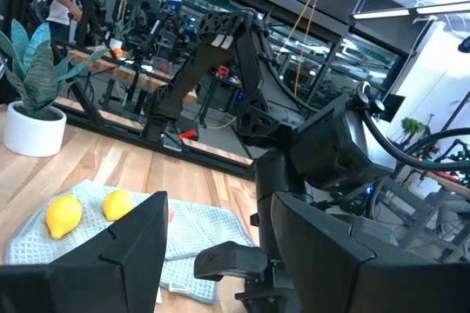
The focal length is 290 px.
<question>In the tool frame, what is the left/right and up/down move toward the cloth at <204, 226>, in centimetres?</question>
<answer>left 0.3 / down 24.6</answer>
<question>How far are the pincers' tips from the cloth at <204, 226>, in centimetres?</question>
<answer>42.2</answer>
